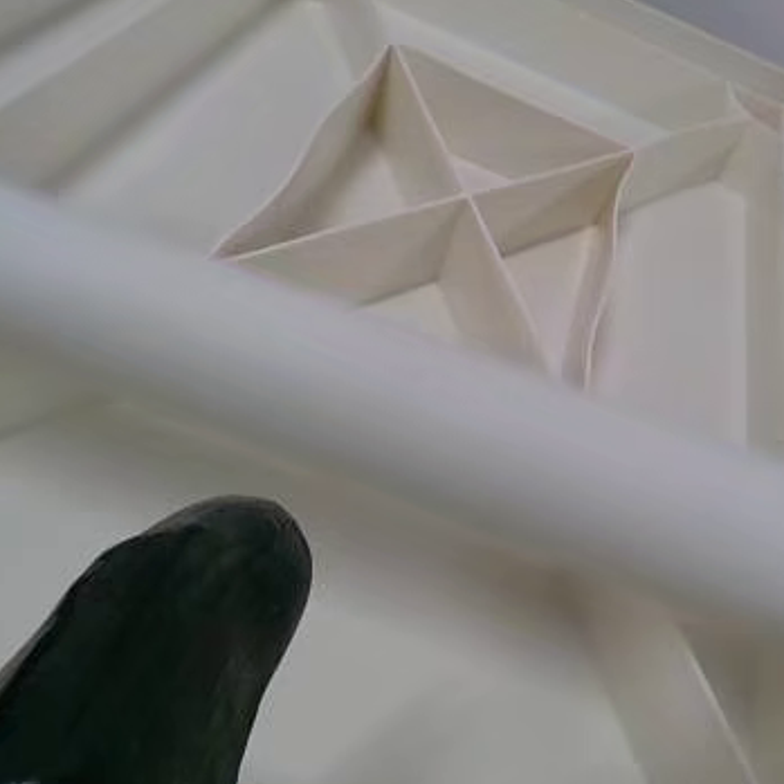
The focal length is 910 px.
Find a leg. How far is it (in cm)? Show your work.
Location: (333, 405)
Edge pixels: (297, 452), (350, 309)
Apparent size = √((350 − 297)² + (452 − 309)²) = 153 px
Physical size ≈ 2.5 cm
Distance from the camera = focal length × physical size ÷ apparent size = 910 × 2.5 ÷ 153 = 14.9 cm
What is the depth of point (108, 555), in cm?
8.2
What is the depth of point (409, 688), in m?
0.175
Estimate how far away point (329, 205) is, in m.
0.264
